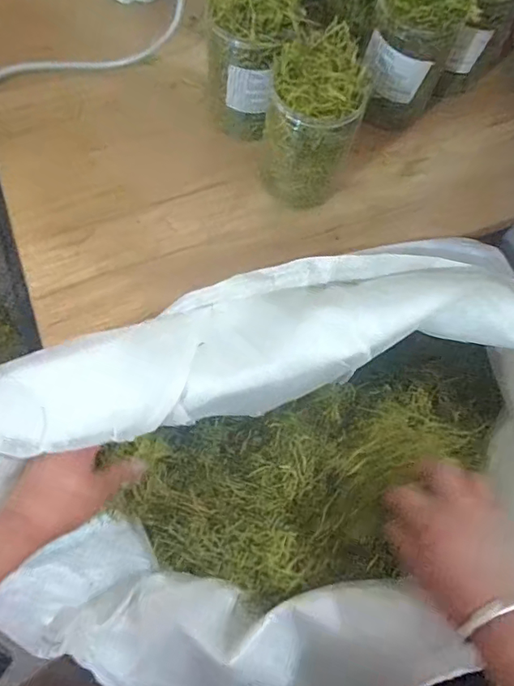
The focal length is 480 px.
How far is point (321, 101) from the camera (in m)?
0.408
